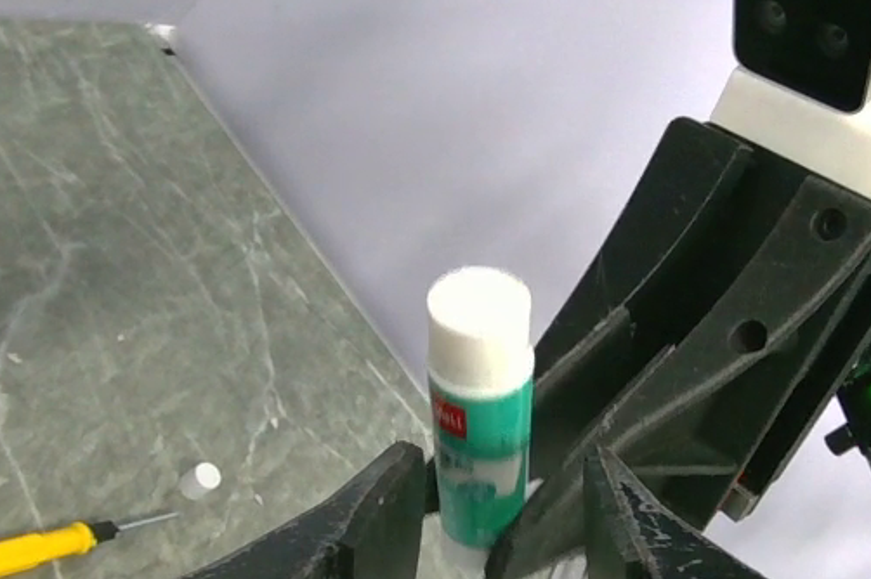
* **the yellow-handled screwdriver left/right of gripper:** left
* **the yellow-handled screwdriver distance along gripper axis:** 9.3 cm
* **the green glue stick range from camera:** 11.7 cm
